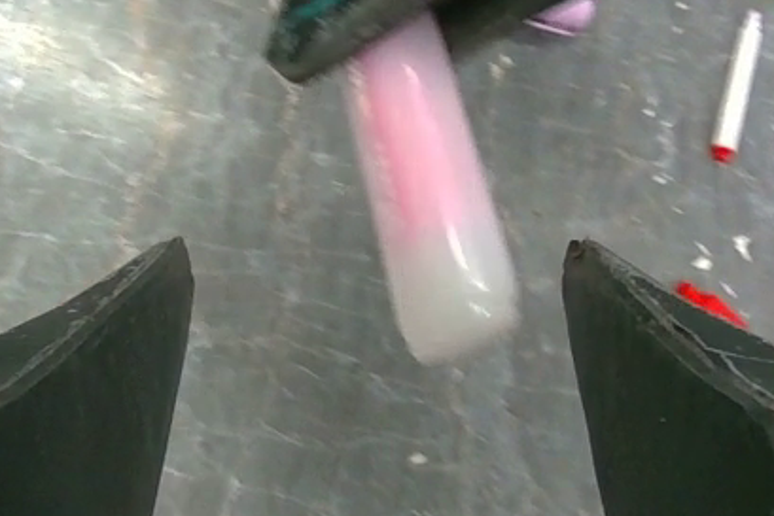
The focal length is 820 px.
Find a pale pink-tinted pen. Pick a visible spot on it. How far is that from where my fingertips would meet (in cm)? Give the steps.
Where the fingertips would meet: pixel (373, 249), depth ≈ 15.0 cm
Pale pink-tinted pen: pixel (443, 250), depth ≈ 13.0 cm
Forward = object depth - fingertip depth = 13.0 - 15.0 = -2.0 cm
Right of the fingertips ≈ 1.1 cm
Down from the fingertips ≈ -0.2 cm
Distance = sqrt(forward^2 + right^2 + down^2) = sqrt((-2.0)^2 + 1.1^2 + (-0.2)^2) = 2.3 cm
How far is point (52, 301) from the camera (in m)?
0.280
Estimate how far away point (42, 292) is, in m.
0.279
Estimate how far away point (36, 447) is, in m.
0.081
